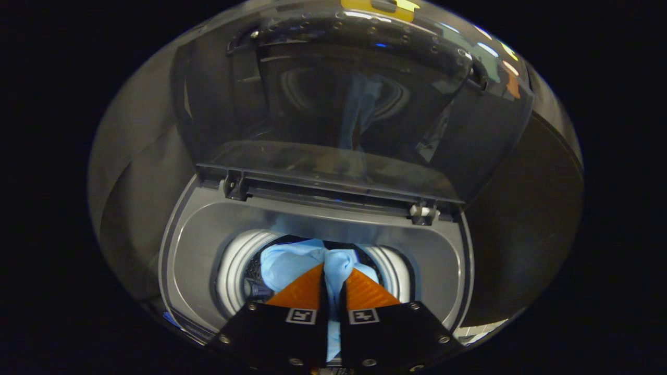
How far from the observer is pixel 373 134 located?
0.406ft

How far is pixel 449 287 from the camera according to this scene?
0.455 feet

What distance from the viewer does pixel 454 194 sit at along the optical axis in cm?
16.9

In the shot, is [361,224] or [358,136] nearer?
[358,136]

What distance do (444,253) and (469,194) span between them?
0.089 metres

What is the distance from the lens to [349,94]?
96 mm

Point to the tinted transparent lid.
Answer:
(354, 104)

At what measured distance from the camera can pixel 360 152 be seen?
14.2 centimetres

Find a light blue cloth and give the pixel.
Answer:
[292, 260]

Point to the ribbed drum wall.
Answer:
[234, 271]

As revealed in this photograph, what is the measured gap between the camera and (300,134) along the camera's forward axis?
0.426ft

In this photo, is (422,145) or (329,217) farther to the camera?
(329,217)

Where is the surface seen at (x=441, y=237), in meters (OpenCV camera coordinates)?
(0.126, 0.059, 0.173)

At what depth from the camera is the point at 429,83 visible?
0.251 ft

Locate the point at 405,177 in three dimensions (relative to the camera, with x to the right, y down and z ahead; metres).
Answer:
(0.068, -0.019, 0.161)

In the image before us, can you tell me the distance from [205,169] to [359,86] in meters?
0.205

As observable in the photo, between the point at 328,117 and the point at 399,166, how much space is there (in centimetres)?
8.1

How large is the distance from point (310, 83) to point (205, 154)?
0.494ft

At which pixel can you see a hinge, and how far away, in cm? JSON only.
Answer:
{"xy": [422, 211], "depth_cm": 17.8}

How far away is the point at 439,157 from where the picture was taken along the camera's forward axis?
0.131 m

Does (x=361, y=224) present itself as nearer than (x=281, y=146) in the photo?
No
